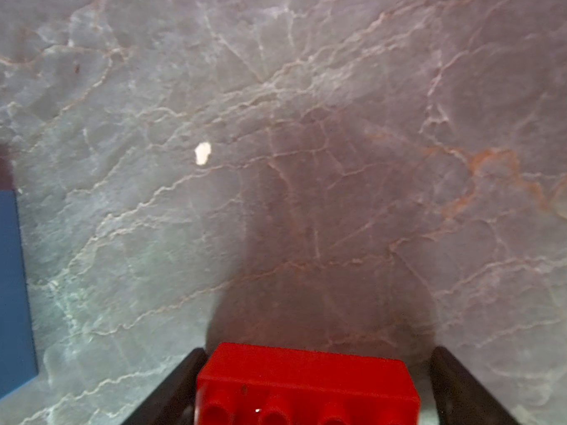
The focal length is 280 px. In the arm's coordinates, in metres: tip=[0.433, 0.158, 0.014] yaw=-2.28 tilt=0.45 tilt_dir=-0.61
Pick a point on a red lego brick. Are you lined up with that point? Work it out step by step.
Red lego brick: at (307, 399)
Where the gripper would land: (320, 366)
Offset right in the image ≈ -0.003 m
Offset up in the image ≈ 0.003 m
Image right, in the arm's axes = (cos(yaw), sin(yaw)) = (cos(-2.28), sin(-2.28)) = (-0.651, -0.759)
Image up, in the arm's axes = (-sin(yaw), cos(yaw)) = (0.759, -0.651)
Move = offset right × image right + offset up × image up = -0.003 × (-0.651, -0.759) + 0.003 × (0.759, -0.651) = (0.004, 0.000) m
Target = tip + move = (0.433, 0.158) + (0.004, 0.000) = (0.437, 0.158) m
Length of the move = √(0.004² + 0.000²) = 0.004 m
Lined up (within 0.02 m)? 0.004 < 0.02, so yes
